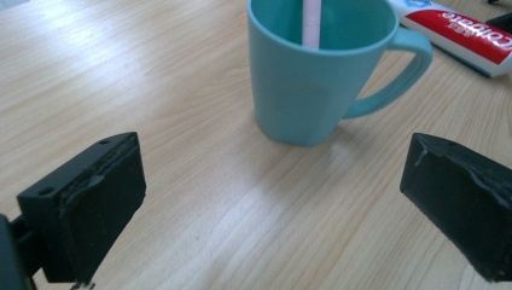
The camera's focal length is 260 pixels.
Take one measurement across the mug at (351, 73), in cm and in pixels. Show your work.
Real size ≈ 11.1 cm
Endpoints: (251, 73), (423, 73)
Size in pixels = 423 - 251 = 172 px
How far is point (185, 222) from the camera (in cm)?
18.2
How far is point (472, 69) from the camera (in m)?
0.282
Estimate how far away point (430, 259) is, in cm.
17.5
